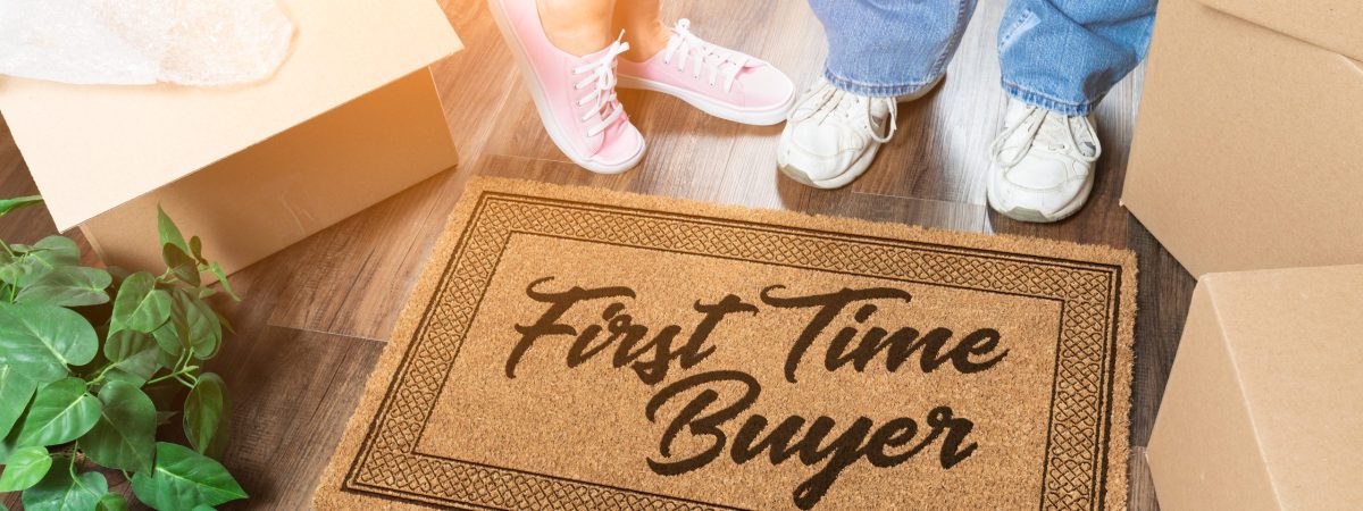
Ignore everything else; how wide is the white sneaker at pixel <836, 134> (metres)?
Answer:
0.11 m.
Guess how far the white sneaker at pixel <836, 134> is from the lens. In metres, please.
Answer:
1.61 m.
